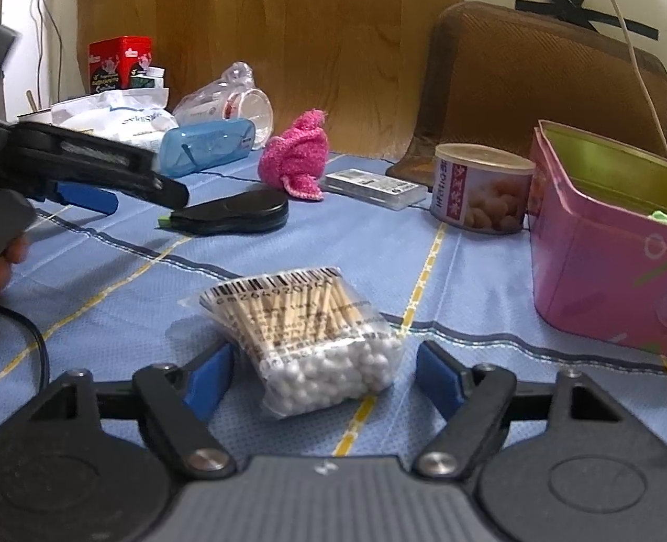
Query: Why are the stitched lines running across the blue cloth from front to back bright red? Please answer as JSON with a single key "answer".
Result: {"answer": "Those lines are not red; they are yellow."}
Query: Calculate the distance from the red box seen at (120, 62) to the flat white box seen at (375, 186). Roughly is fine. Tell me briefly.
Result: Straight line: 483 millimeters.
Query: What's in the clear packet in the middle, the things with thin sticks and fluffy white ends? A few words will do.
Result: Cotton swabs
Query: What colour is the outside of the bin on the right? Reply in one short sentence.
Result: The outside of the bin is pink.
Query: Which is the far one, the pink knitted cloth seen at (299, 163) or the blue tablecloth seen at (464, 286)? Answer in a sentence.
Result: The pink knitted cloth lies farther out.
